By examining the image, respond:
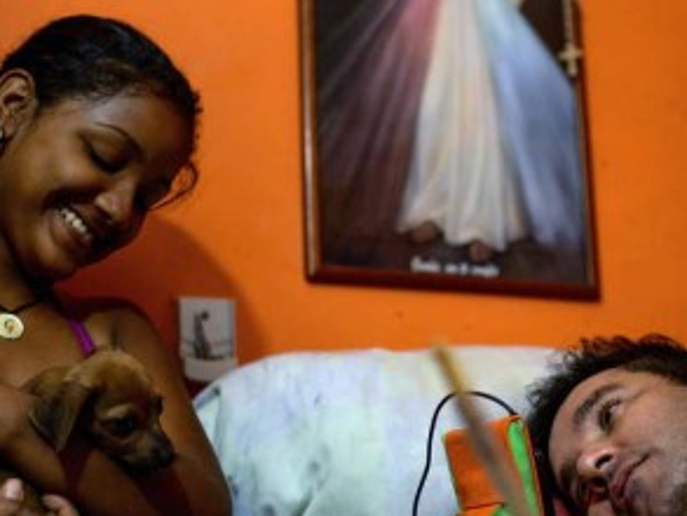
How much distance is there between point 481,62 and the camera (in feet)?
7.30

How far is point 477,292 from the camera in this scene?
2.14 m

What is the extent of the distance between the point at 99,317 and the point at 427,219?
0.64 m

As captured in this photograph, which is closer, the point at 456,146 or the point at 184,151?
the point at 184,151

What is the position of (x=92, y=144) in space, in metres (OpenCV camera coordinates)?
(-0.30, -0.14, 1.56)

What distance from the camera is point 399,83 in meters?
2.15

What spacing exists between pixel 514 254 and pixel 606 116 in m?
0.38

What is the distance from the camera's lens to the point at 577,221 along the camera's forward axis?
7.29 ft

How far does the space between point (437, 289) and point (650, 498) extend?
677mm

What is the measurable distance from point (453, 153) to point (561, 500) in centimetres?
70

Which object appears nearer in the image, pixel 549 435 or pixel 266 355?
pixel 549 435

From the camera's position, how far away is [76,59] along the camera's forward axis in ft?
5.31

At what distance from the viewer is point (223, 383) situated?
1795 mm

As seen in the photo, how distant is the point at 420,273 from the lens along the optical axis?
6.87ft

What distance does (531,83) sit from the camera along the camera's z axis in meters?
2.25

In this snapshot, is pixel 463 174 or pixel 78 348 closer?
pixel 78 348

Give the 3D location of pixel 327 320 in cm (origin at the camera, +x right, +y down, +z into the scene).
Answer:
(-3, 10, 205)

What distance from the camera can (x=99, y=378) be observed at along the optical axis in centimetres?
138

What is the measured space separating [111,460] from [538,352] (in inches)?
29.1

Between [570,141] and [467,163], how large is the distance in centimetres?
22

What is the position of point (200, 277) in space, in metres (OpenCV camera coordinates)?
(-0.22, 0.03, 2.00)
